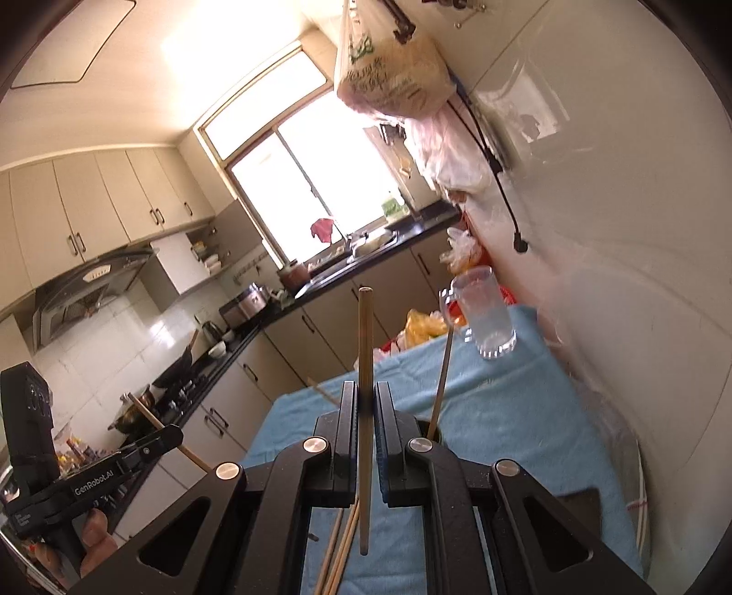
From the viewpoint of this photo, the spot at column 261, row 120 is 1762 mm away.
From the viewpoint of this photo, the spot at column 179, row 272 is 1606 mm away.
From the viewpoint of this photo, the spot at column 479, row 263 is 1203 mm away.
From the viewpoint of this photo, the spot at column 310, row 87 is 1609 mm away.
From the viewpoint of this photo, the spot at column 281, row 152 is 1883 mm away.
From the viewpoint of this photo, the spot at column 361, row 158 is 1820 mm away.
